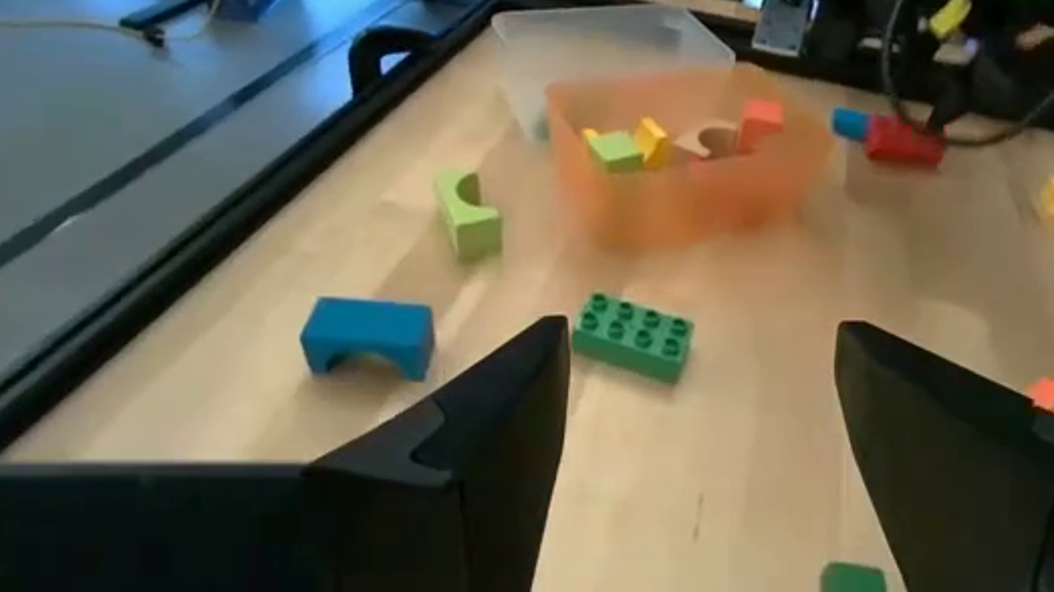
[request] If the gripper were lined up over the blue block at pixel (353, 327) but meant to reach the dark green brick at pixel (631, 337), which way should it shift in the image, right or left?
[reply] right
[request] Would the left-right distance between the blue block at pixel (353, 327) and the dark green brick at pixel (631, 337) start shrinking if the blue block at pixel (353, 327) rolled toward the left of the picture?
[reply] no
